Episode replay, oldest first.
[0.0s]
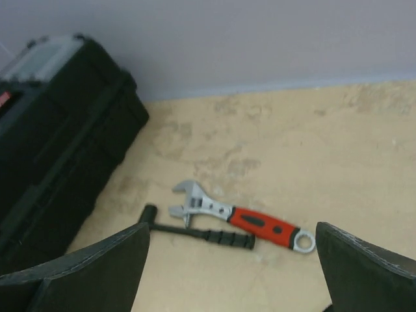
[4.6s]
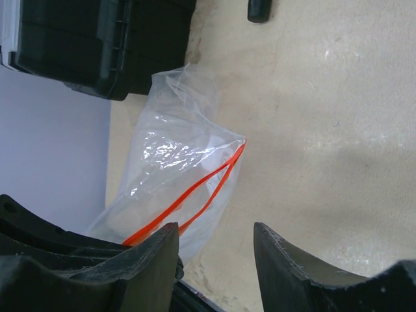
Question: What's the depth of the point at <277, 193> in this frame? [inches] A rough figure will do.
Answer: It's roughly 12 inches from the lens.

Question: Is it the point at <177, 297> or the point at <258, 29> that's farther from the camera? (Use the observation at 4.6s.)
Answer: The point at <177, 297>.

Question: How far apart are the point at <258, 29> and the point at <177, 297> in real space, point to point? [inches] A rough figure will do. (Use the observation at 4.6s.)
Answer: 15 inches

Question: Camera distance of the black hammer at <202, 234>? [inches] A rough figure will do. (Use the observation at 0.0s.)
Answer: 17 inches.

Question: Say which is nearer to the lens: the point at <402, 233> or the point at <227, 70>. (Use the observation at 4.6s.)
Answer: The point at <402, 233> is in front.

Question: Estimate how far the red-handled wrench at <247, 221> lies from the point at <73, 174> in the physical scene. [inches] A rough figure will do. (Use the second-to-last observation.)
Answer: It's about 12 inches.

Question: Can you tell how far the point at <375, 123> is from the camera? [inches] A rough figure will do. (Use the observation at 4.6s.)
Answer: Close to 9 inches.

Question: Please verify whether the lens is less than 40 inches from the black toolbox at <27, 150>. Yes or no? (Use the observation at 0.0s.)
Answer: Yes.

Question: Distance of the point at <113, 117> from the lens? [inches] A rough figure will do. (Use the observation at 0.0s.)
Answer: Maybe 22 inches.

